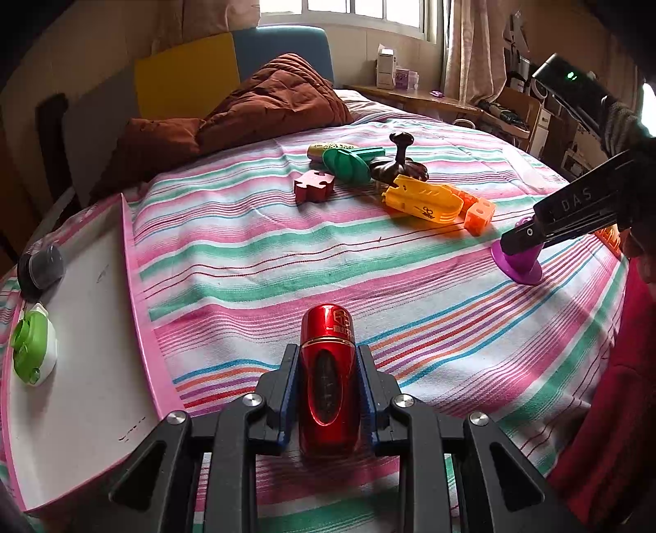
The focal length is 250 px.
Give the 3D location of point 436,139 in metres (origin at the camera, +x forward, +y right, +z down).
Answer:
(0.400, 0.217, -0.289)

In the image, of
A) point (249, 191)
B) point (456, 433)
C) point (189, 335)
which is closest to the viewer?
point (456, 433)

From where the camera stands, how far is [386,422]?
70 mm

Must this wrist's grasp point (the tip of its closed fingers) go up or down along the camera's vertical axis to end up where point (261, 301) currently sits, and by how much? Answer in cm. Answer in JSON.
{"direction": "up", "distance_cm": 2.6}

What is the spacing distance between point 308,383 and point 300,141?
0.382m

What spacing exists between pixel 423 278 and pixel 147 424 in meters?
0.194

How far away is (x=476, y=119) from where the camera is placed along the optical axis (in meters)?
0.887

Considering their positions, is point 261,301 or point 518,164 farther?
point 518,164

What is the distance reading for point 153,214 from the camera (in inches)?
8.91

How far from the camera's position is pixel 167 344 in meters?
0.127

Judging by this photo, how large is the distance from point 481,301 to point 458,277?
25 mm

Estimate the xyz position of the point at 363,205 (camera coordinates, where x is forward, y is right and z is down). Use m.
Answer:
(0.230, 0.036, -0.077)

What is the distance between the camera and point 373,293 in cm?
15.6

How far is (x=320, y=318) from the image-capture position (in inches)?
4.52

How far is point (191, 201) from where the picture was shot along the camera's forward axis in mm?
237

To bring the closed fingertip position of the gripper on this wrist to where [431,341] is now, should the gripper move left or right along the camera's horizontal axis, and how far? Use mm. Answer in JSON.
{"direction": "right", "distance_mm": 59}

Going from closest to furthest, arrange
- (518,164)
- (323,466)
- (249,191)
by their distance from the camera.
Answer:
(323,466), (249,191), (518,164)

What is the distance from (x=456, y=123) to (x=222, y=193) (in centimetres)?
106.1

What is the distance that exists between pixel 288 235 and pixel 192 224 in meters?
0.097

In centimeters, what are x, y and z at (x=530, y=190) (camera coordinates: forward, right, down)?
(29.3, 34.2, -16.1)

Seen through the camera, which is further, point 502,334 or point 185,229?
point 185,229

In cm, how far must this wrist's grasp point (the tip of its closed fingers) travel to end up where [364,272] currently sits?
6.4

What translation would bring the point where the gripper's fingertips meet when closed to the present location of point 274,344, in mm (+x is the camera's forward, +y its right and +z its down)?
(0, -27, -4)

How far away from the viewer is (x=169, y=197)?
0.250 metres

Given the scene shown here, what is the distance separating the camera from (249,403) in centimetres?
7.3

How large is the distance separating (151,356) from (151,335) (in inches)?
1.05

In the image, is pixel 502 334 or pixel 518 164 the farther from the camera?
pixel 518 164
